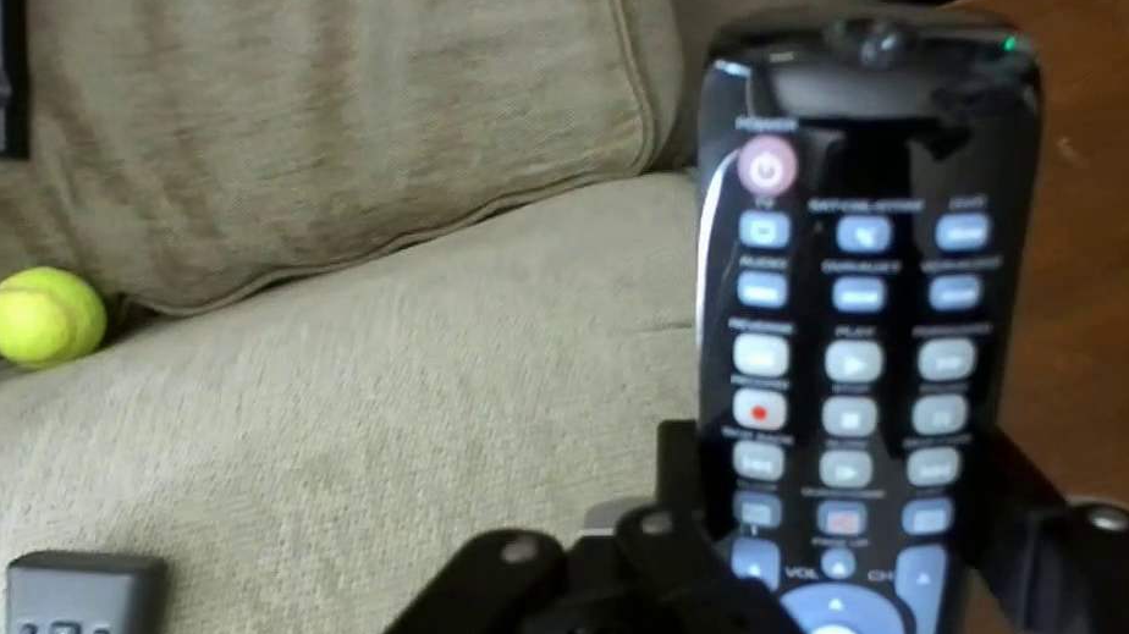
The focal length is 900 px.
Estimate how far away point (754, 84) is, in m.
0.127
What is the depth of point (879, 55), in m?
0.126
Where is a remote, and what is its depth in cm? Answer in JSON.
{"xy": [871, 108], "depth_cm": 12.5}
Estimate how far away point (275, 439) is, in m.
0.385
